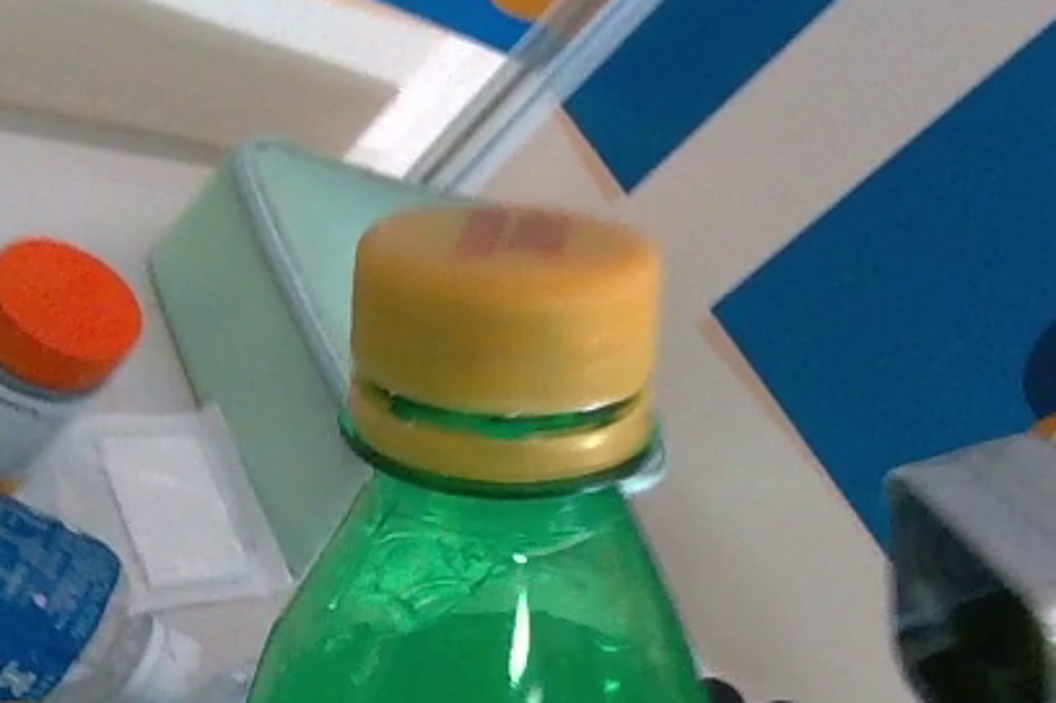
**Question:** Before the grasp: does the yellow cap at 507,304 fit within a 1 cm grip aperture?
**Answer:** no

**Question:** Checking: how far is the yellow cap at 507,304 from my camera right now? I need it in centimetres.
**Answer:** Its depth is about 8.6 cm.

